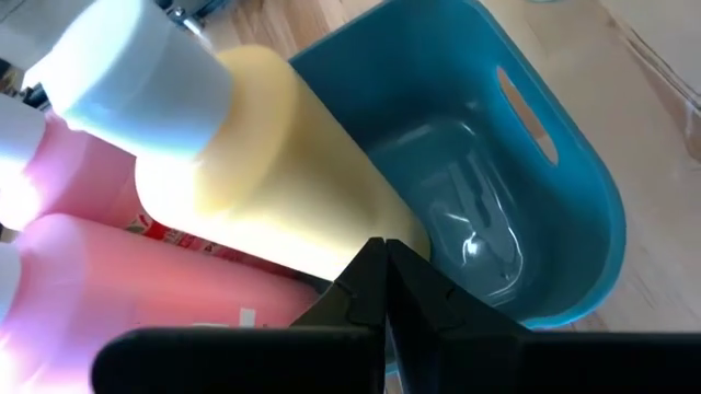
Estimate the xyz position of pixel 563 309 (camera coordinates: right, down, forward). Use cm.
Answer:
(5.7, 2.9, 9.4)

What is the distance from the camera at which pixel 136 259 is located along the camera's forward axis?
105 mm

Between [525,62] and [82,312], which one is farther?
[525,62]

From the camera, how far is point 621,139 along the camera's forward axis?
0.169 m

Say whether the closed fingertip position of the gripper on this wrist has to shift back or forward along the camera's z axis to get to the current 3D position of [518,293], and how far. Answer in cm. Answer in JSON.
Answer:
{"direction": "forward", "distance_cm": 5.0}

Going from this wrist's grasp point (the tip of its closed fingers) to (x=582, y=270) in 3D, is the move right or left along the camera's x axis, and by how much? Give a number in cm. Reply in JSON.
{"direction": "right", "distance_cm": 5.6}

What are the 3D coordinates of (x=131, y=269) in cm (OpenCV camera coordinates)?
(-6.4, 2.0, 10.2)

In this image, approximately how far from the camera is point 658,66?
0.173m

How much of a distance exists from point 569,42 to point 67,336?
9.98 inches

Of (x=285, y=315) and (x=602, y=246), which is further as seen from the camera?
(x=285, y=315)

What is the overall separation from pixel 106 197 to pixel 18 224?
0.025 m

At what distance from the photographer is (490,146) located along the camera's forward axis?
18.6 centimetres

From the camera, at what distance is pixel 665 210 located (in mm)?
152

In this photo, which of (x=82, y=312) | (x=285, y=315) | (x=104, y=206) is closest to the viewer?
(x=82, y=312)

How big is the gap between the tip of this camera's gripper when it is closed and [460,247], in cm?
8.4

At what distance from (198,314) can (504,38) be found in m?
0.141

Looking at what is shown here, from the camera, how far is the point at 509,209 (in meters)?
0.175

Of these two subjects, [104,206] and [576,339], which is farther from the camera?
[104,206]

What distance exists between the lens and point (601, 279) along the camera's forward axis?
8.8cm

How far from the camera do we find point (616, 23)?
190 mm

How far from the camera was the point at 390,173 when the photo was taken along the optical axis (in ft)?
0.694

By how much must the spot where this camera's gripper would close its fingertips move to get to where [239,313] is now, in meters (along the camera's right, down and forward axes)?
(-0.053, 0.024, 0.024)

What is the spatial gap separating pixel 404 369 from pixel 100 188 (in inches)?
4.20

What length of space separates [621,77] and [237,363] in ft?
0.728

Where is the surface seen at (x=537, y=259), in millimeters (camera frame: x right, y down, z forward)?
(84, 27, 161)

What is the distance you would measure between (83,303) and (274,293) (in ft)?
0.263

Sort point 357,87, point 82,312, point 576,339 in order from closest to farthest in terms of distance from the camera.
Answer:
point 576,339, point 82,312, point 357,87
